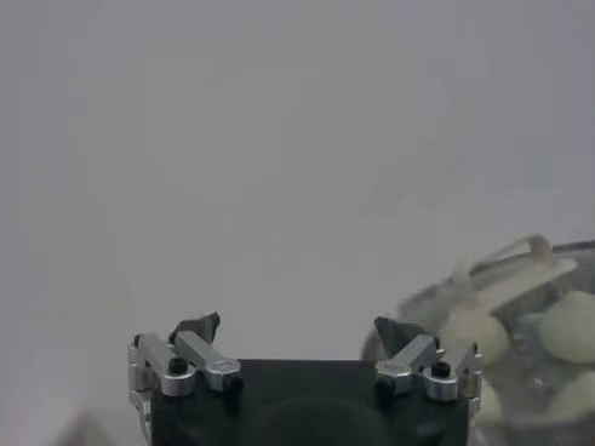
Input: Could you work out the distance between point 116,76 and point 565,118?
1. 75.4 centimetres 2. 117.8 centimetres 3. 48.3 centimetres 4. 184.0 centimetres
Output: 1
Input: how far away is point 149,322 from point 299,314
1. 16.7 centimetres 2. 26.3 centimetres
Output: 2
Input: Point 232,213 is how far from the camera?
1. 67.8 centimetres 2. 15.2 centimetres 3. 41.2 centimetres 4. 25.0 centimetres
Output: 1
